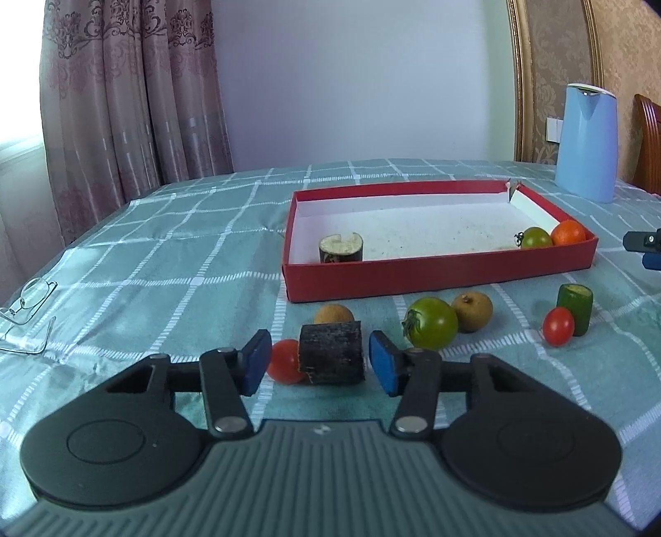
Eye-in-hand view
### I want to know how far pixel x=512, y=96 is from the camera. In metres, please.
0.889 metres

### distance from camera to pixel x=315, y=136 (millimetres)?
1204 millimetres

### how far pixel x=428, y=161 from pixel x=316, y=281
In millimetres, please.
572 millimetres

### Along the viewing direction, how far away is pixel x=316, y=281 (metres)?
0.225 metres

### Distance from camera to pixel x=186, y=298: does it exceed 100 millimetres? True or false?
true

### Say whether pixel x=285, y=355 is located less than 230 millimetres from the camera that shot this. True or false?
true

